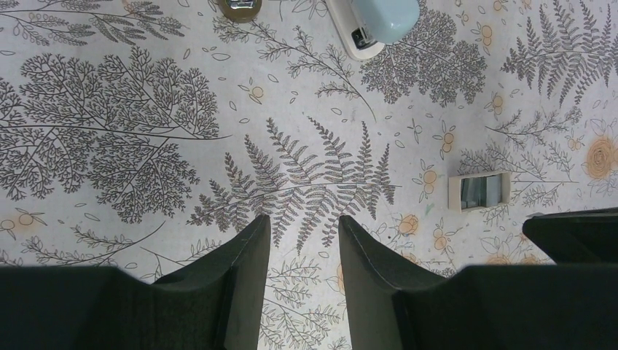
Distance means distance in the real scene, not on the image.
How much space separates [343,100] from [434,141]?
88mm

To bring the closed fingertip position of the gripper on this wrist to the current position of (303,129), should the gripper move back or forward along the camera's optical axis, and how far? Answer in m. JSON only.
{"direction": "forward", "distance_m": 0.077}

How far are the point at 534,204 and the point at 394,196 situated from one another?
0.16 metres

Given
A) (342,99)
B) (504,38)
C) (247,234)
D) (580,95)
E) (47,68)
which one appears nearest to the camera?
(247,234)

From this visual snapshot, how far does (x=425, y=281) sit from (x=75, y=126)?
0.21 m

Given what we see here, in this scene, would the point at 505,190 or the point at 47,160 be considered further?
the point at 505,190

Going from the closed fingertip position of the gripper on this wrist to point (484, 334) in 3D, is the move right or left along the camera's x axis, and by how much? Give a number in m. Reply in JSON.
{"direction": "right", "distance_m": 0.021}

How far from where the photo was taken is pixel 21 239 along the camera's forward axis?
18.3 cm

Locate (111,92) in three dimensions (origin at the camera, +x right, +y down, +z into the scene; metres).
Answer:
(-0.120, -0.052, 0.187)

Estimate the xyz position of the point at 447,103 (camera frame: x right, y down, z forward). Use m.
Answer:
(0.115, -0.062, 0.261)

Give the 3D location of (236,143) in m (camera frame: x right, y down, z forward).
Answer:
(-0.050, -0.024, 0.213)

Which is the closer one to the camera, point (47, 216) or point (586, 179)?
point (47, 216)

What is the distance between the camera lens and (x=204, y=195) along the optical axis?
0.21m

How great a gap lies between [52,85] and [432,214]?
282 millimetres

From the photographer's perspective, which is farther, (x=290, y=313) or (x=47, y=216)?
(x=290, y=313)

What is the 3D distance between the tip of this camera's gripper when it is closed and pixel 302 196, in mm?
83

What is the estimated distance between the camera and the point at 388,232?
258 mm

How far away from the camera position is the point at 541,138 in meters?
0.30

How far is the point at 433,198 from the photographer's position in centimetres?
26.7

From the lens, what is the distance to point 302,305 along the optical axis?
0.24 m

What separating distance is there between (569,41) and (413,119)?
0.18 m

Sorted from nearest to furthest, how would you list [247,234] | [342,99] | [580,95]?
[247,234] < [342,99] < [580,95]

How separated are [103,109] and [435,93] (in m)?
0.24

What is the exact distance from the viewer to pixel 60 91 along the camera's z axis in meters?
0.18

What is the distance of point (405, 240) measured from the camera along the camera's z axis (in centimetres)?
26.4

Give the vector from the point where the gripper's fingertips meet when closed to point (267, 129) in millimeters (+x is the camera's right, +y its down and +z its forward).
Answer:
(-28, -53, 69)

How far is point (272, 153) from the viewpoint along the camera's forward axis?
0.22 m
